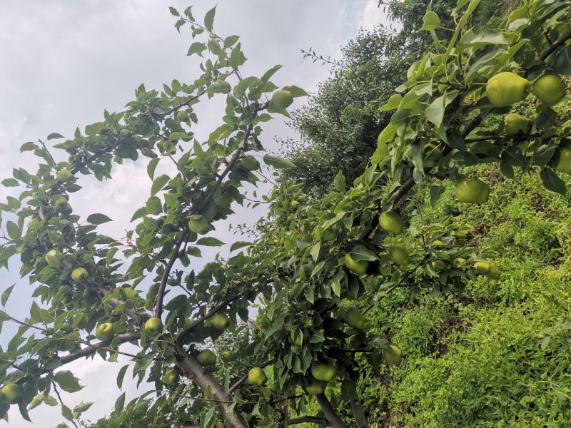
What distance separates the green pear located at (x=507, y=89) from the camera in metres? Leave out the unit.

0.722

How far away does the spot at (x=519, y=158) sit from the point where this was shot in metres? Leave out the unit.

0.917

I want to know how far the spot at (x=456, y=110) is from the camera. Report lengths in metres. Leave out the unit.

0.825

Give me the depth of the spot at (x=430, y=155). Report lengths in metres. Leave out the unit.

0.913

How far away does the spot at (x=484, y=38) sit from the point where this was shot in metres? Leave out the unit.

0.711

